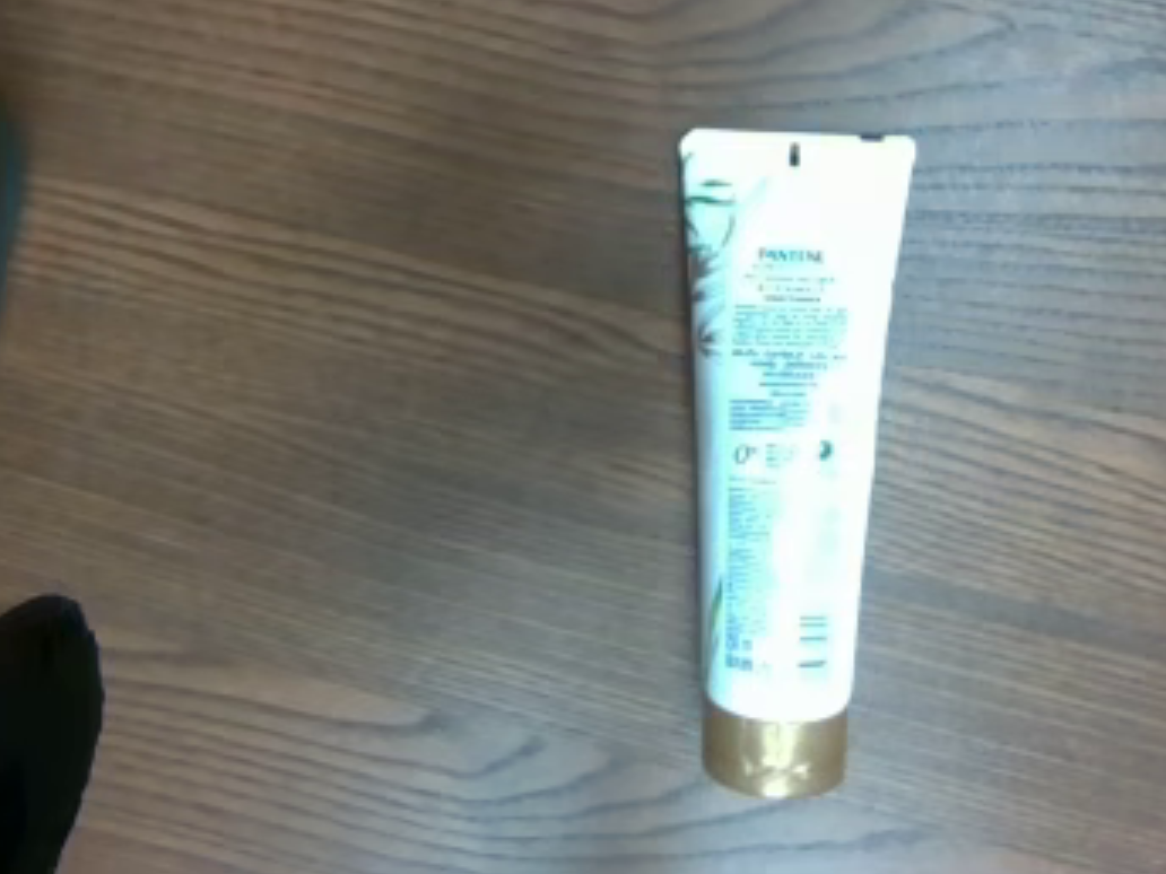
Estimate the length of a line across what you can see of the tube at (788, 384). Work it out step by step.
True size ~ 21.6 cm
Edges: (773, 797), (798, 137)
Apparent size = sqrt((798 - 773)**2 + (797 - 137)**2) = 660 px
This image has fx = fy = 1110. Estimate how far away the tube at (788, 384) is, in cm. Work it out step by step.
Distance from the camera = focal length * true size / apparent size = 1110 * 21.6 / 660 = 36.3 cm
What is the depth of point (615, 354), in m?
0.387
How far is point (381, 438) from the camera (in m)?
0.397
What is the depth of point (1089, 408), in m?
0.378
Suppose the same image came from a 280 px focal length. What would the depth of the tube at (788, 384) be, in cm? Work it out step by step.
Distance from the camera = focal length * true size / apparent size = 280 * 21.6 / 660 = 9.2 cm
